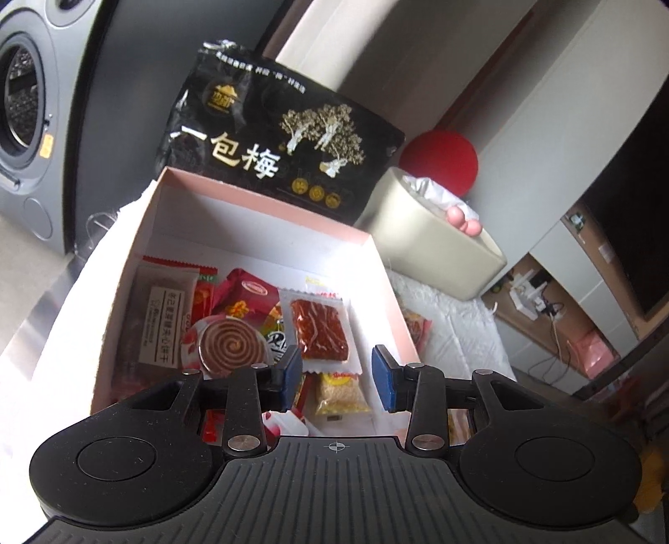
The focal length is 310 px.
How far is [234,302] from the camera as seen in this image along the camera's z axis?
22.5 cm

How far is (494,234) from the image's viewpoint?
104.4 centimetres

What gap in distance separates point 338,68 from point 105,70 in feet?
1.493

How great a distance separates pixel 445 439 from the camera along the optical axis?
0.062 metres

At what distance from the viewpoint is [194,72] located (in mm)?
232

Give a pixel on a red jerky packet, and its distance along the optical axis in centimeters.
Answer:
[320, 331], 22.9 centimeters

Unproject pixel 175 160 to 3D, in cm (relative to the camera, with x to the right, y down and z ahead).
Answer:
(-16.5, -11.9, 27.6)

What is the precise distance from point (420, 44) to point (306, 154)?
53.7cm

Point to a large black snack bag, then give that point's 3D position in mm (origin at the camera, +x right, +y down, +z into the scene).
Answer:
(276,138), at (-60, -139, 293)

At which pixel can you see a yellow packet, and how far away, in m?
[341,391], 0.213 m

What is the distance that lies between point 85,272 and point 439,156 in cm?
71.1

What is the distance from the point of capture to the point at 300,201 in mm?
323

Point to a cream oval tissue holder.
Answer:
[435, 247]

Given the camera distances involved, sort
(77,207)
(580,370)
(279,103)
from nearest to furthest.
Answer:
(279,103) < (77,207) < (580,370)

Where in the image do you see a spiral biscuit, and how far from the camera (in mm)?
(232,345), 176 mm

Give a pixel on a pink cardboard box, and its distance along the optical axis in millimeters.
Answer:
[259, 209], 250 millimeters

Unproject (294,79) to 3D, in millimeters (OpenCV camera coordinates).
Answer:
(-39, -187, 254)

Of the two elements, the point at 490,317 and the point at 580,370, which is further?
the point at 580,370

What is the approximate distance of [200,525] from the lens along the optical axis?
35 millimetres

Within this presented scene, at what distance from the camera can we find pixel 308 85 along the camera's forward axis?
0.260m

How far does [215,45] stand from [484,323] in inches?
20.81

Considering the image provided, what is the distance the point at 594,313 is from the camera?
1297 millimetres

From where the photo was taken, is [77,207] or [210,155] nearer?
[210,155]
